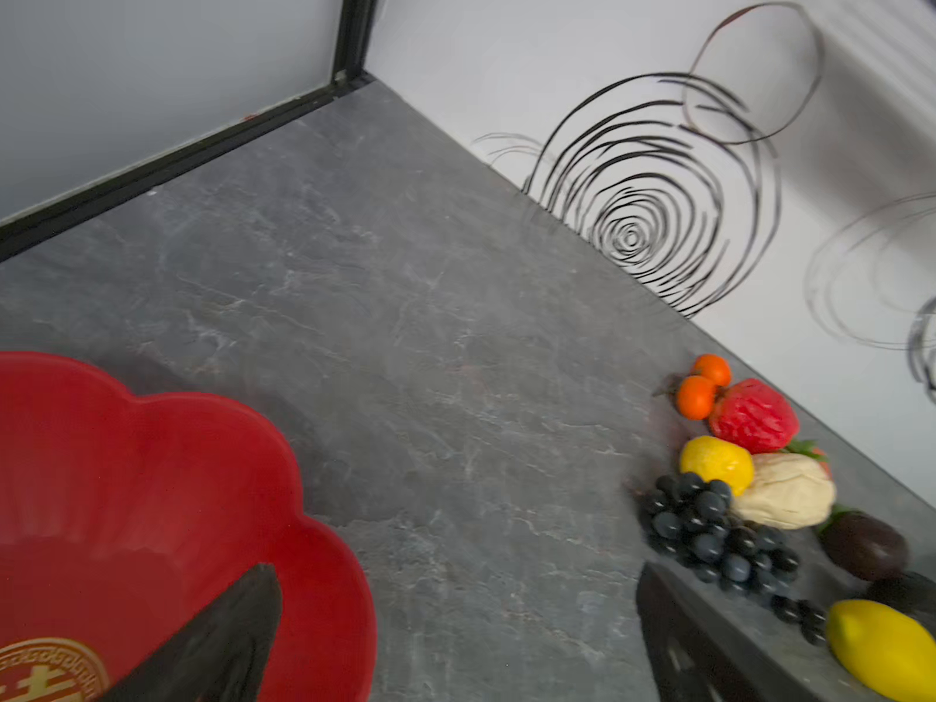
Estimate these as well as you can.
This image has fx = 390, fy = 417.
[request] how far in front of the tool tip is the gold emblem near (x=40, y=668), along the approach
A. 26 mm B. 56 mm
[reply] A. 26 mm
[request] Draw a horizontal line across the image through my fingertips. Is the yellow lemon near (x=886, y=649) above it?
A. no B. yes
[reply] A. no
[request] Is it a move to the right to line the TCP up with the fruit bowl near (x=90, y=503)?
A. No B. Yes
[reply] A. No
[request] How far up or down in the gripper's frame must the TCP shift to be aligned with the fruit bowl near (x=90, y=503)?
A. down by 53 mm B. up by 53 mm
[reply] A. down by 53 mm
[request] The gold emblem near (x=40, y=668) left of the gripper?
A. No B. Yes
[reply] B. Yes
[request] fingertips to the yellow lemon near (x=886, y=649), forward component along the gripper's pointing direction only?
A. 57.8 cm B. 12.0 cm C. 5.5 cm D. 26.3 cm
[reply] B. 12.0 cm
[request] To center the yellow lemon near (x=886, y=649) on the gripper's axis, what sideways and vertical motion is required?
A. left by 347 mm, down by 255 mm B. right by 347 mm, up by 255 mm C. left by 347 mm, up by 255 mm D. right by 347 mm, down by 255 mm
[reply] D. right by 347 mm, down by 255 mm
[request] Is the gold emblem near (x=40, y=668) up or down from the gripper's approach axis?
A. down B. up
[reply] A. down
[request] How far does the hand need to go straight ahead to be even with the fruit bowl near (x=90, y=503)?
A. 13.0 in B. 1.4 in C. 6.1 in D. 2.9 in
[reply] D. 2.9 in
